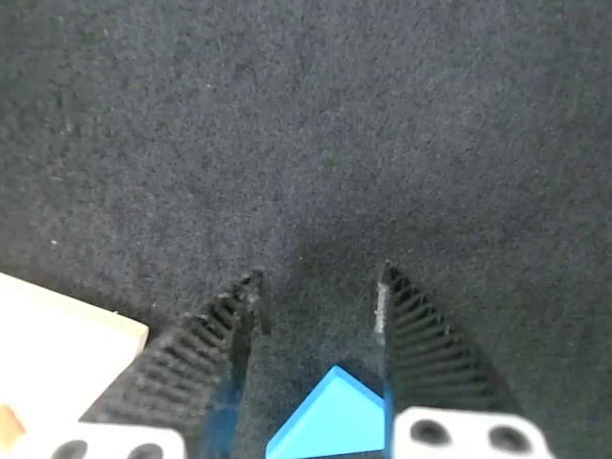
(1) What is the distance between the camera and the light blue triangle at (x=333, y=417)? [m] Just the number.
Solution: 0.135
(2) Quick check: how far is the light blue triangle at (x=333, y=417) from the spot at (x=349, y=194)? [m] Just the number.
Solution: 0.066
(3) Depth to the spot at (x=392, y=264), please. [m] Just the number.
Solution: 0.133
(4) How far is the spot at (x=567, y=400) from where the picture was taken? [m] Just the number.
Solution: 0.140
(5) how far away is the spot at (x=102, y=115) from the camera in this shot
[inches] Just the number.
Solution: 5.0
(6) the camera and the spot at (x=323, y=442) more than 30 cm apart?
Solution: no
